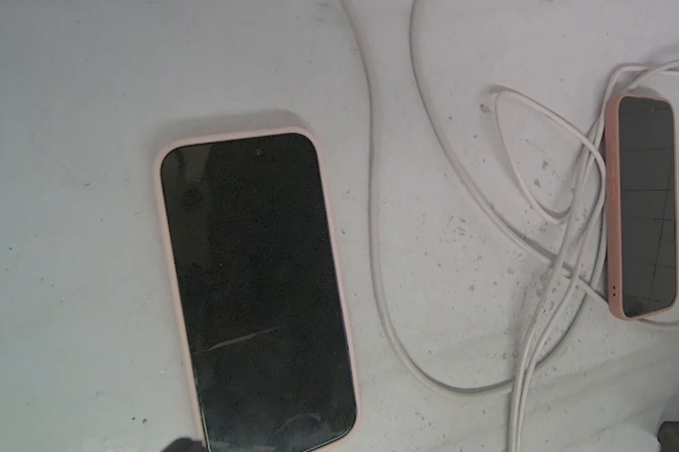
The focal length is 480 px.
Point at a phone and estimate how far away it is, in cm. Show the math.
Location: (249, 239)
Edges: (178, 317), (342, 291)
Span in the image = √((342 − 178)² + (317 − 291)²) = 166 px
True span ≈ 7.6 cm
Distance from the camera = focal length × true span / span in the image = 480 × 7.6 / 166 = 22.0 cm
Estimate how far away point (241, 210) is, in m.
0.224
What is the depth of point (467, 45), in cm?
29.0
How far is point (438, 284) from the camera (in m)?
0.281
